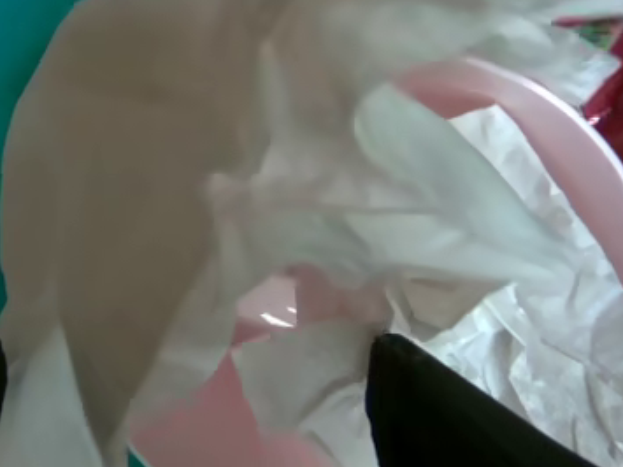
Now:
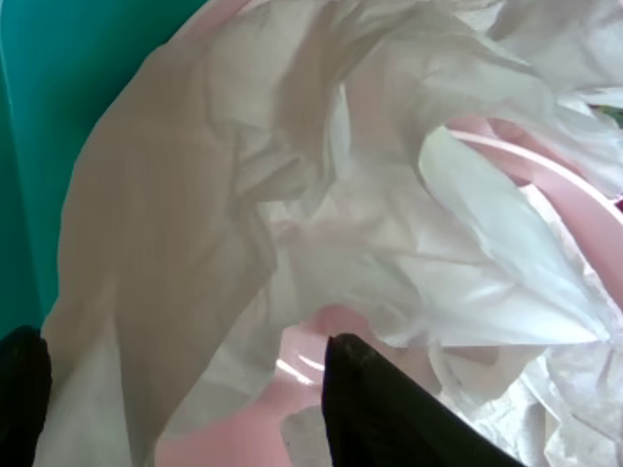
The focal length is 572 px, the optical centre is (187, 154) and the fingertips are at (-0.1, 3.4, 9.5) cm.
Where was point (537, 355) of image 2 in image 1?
[502, 286]
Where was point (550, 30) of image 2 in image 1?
out of view
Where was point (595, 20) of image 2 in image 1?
out of view
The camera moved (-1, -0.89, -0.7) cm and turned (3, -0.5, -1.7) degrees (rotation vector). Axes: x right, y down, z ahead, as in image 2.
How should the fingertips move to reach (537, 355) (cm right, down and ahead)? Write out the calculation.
Same point in image 1: (502, 286)
Lens distortion: small
Corrected for the turn = (502, 286) rotated by (-3, 0.5, 1.7) degrees = (508, 328)
Disparity in x = 508 - 537 = -29 px
Pixels from centre = 508 - 187 = 321 px
Depth = (focal length * move right - pixels from centre * move ahead) / disparity = (572 * (-1) - 321 * (-0.7)) / (-29) = (-572 - (-224.7)) / (-29) = -347.3 / (-29) = 12.0 cm
Right of the camera = (x - centre x) * depth / focal length = (537 - 187) * 12.0 / 572 = 7.3 cm
Down from the camera = (y - centre y) * depth / focal length = (355 - 154) * 12.0 / 572 = 4.2 cm
Offset = (right, down, depth) - fingertips = (7.3, 4.2, 12.0) - (-0.1, 3.4, 9.5) = (7.4, 0.8, 2.5) cm
If I closed now, would that point be between the fingertips? no
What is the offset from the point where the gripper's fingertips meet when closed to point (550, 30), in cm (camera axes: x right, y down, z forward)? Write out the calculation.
Same point in image 1: out of view, so can't triangulate
Estimated depth: about 11.3 cm
Right of the camera = (x - centre x) * depth / focal length = (550 - 187) * 11.3 / 572 = 7.2 cm
Down from the camera = (y - centre y) * depth / focal length = (30 - 154) * 11.3 / 572 = -2.4 cm
Offset = (right, down, depth) - fingertips = (7.2, -2.4, 11.3) - (-0.1, 3.4, 9.5) = (7.3, -5.8, 1.8) cm
If I closed now, would that point be between the fingertips? no
